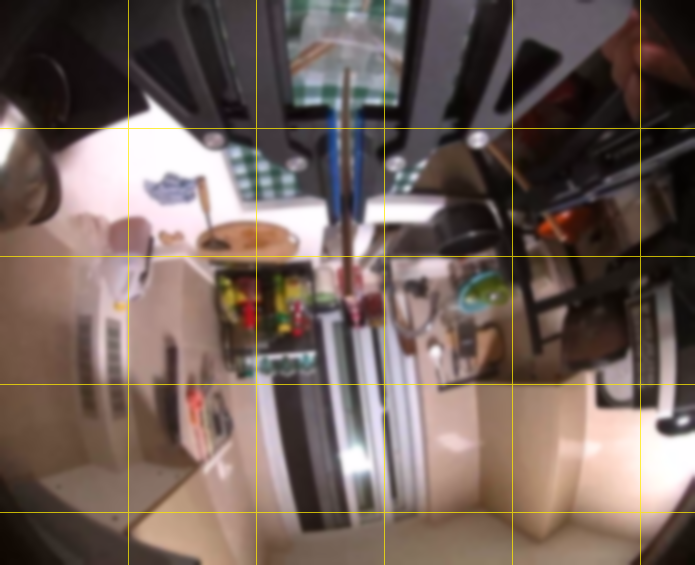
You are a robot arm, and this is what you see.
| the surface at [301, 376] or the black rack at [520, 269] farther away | The surface at [301, 376] |
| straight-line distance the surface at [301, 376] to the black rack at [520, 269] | 1.044 meters |
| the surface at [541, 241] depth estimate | 0.966 meters |
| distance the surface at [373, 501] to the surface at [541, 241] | 1.564 meters |
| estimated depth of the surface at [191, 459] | 0.550 meters |
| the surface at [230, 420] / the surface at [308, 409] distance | 0.395 meters |
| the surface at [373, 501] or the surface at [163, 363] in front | The surface at [163, 363] |
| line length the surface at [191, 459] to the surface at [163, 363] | 0.300 meters |
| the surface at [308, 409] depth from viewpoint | 1.176 meters |
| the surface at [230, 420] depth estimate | 0.913 meters |
